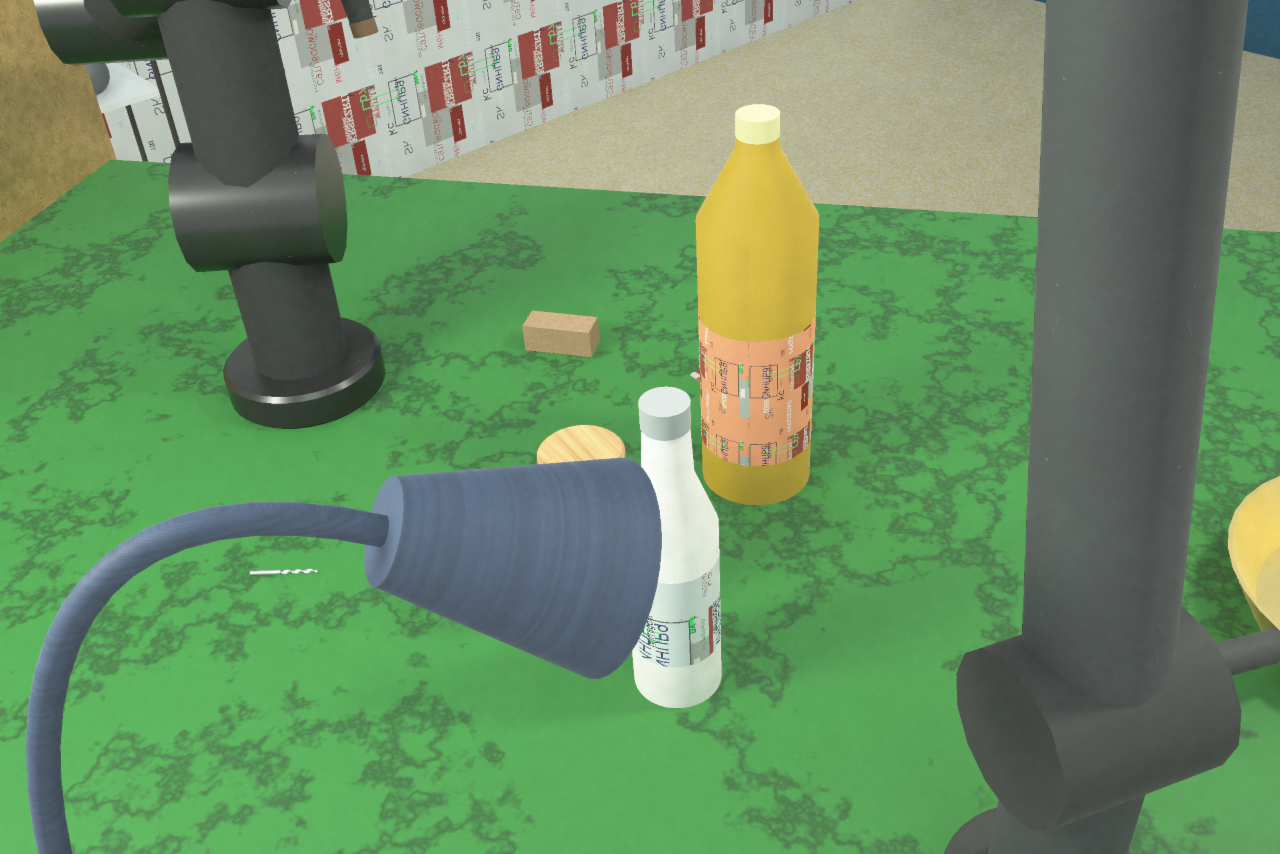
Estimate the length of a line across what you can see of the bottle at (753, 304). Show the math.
Real size ~ 8.5 cm
Edge pixels: (698, 304), (815, 304)
Size in the image = 815 - 698 = 117 px
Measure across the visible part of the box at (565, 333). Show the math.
Real size ~ 7.3 cm
Edge pixels: (523, 330), (598, 337)
Size in the image = sqrt((598 - 523)**2 + (337 - 330)**2) = 75 px
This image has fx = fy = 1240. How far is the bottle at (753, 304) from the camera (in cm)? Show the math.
Distance = focal length * real size / size in the image = 1240 * 8.5 / 117 = 90.1 cm
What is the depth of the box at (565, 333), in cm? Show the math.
Distance = focal length * real size / size in the image = 1240 * 7.3 / 75 = 120.7 cm
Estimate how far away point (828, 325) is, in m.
1.197
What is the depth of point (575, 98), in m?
3.686
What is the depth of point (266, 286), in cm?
104.8
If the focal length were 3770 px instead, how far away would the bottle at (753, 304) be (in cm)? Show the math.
Distance = focal length * real size / size in the image = 3770 * 8.5 / 117 = 273.9 cm
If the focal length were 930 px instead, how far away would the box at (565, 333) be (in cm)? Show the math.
Distance = focal length * real size / size in the image = 930 * 7.3 / 75 = 90.5 cm
